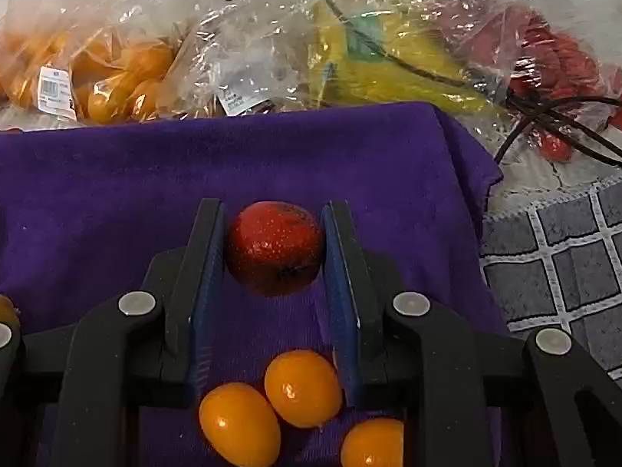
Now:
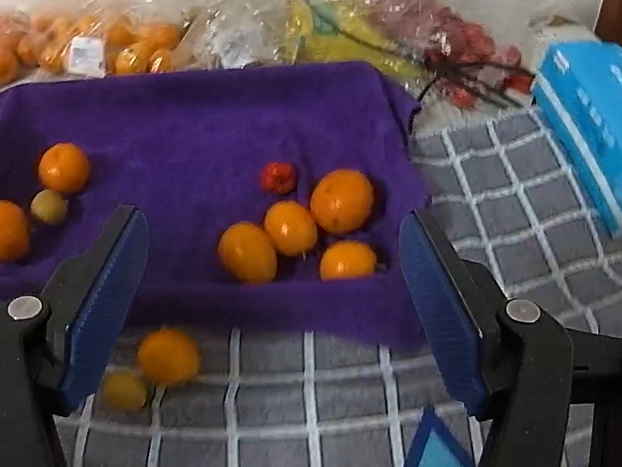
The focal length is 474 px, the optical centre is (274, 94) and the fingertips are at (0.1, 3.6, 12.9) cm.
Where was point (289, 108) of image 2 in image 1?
[313, 174]
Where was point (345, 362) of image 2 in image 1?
out of view
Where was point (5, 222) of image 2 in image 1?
out of view
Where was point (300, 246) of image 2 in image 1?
[314, 416]
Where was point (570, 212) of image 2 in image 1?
out of view
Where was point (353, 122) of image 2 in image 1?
[403, 197]
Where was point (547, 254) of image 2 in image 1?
out of view
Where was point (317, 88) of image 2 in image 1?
[352, 146]
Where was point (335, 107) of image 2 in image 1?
[378, 175]
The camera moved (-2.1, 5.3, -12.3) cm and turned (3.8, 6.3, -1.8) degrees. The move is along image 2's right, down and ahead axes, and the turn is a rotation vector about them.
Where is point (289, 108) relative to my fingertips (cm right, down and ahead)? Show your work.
Same point in image 1: (313, 174)
Lens distortion: small
With the camera's turn undone = (313, 174) rotated by (-3.8, -6.3, 1.8) degrees = (258, 207)
Disparity in y = 207 - 108 = 99 px
Pixels from centre = 207 - 94 = 113 px
Depth = (focal length · move down - pixels from centre · move ahead) / disparity = (474 · 5.3 - 113 · (-12.3)) / 99 = (2512.2 - (-1389.9)) / 99 = 3902.1 / 99 = 39.4 cm
Right of the camera = (x - centre x) · depth / focal length = (289 - 274) · 39.4 / 474 = 1.2 cm
Down from the camera = (y - centre y) · depth / focal length = (108 - 94) · 39.4 / 474 = 1.2 cm
From the fingertips = (right, down, depth) - fingertips = (1.2, 1.2, 39.4) - (0.1, 3.6, 12.9) = (1.1, -2.4, 26.5) cm
Between the fingers? no
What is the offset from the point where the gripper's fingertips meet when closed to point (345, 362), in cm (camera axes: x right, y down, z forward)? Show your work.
Same point in image 1: out of view, so can't triangulate
Estimated depth ≈ 23.2 cm
Right of the camera ≈ 4.0 cm
Down from the camera ≈ 14.9 cm
From the fingertips = (right, down, depth) - fingertips = (4.0, 14.9, 23.2) - (0.1, 3.6, 12.9) = (3.9, 11.3, 10.3) cm
Between the fingers? no
